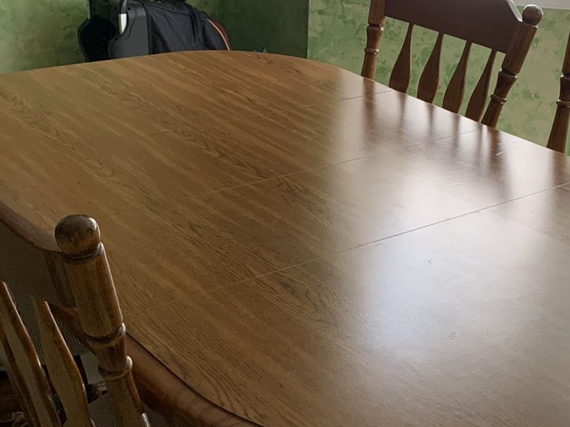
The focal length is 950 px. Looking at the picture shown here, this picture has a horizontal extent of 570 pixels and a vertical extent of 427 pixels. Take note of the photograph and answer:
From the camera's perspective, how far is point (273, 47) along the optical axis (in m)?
3.27

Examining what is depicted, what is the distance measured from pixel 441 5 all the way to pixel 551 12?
107 cm

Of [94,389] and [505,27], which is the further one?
[505,27]

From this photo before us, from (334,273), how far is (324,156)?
47 cm

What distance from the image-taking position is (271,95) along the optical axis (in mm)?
2107

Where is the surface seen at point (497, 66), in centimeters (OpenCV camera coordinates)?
(73, -50, 322)

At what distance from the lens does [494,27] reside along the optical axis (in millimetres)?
2091

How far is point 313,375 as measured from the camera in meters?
1.09

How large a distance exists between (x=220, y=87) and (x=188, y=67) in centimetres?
17

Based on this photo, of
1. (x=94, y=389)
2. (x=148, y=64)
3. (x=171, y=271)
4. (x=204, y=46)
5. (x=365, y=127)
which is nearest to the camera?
(x=171, y=271)

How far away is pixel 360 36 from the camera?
312 cm

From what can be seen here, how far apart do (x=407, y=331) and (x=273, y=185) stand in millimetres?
504

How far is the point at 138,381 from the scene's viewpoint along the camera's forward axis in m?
1.10

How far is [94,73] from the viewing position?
7.18ft

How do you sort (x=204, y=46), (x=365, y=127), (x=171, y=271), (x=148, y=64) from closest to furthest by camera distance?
1. (x=171, y=271)
2. (x=365, y=127)
3. (x=148, y=64)
4. (x=204, y=46)

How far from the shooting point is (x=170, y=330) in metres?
1.18

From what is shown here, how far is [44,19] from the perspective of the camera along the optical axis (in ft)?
10.3

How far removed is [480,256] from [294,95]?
0.84 metres

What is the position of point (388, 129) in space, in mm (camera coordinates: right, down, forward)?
(209, -167, 1907)

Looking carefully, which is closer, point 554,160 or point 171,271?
point 171,271

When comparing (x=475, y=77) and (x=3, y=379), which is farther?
(x=475, y=77)

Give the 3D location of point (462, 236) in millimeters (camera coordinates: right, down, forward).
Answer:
(273, 36, 1441)

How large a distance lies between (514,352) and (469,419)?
16cm
